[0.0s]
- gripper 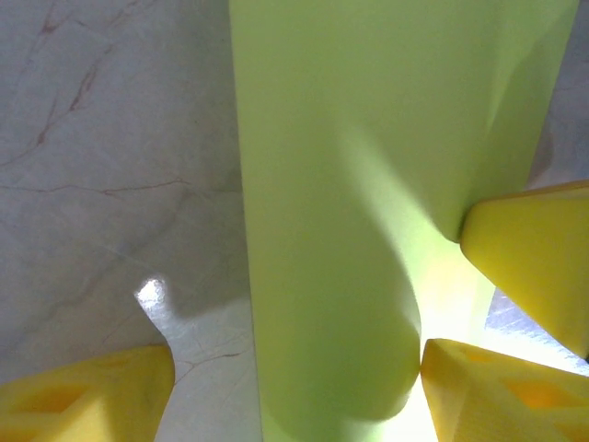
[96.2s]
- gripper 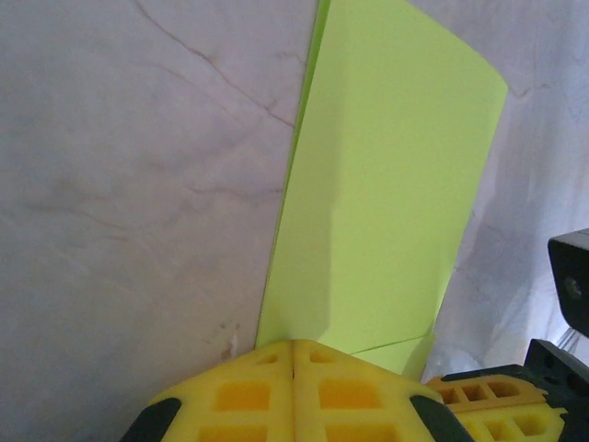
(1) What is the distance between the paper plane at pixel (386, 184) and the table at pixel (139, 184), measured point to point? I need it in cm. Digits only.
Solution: 6.9
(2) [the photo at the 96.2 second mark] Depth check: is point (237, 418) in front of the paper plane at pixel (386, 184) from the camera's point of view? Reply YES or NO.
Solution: YES
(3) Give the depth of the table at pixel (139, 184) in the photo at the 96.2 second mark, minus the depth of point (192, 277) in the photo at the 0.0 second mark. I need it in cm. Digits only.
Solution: -2.8
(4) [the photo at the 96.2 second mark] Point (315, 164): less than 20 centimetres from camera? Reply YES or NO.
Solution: YES
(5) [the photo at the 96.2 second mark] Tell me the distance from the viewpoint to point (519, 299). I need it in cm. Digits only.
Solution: 24.5
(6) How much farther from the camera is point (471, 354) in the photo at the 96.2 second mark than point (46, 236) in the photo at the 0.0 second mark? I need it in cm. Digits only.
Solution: 13.2
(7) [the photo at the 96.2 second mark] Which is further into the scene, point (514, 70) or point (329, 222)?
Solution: point (514, 70)
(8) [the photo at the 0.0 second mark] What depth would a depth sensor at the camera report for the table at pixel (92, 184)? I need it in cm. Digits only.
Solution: 7.1
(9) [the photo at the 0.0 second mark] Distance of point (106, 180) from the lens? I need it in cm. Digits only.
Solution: 7.1
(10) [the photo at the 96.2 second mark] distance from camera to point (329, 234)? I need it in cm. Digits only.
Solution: 9.2
